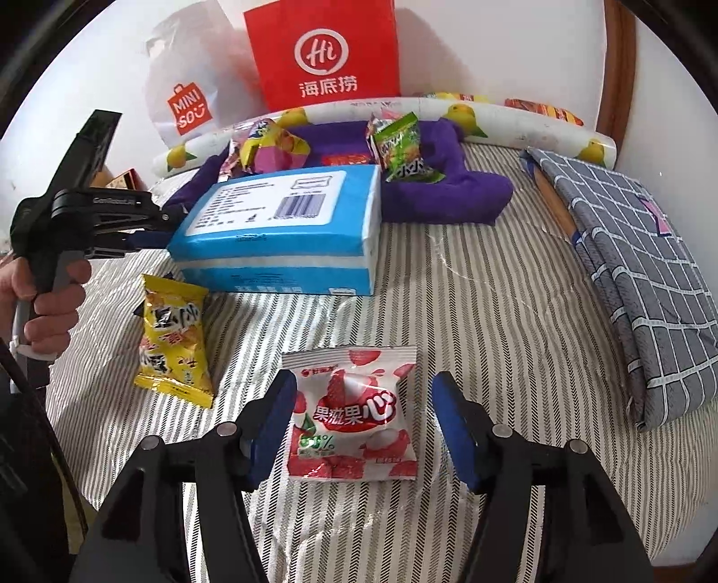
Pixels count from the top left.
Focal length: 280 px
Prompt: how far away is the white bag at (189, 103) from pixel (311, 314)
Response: That's roughly 47.8cm.

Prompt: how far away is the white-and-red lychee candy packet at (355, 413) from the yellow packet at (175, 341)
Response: That's roughly 11.7cm.

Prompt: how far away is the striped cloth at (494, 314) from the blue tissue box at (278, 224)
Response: That's roughly 15.0cm.

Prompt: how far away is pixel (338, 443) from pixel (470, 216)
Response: That's roughly 20.0cm.

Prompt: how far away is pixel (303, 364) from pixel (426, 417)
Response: That's roughly 7.1cm.

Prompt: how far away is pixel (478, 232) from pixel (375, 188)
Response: That's roughly 10.6cm.

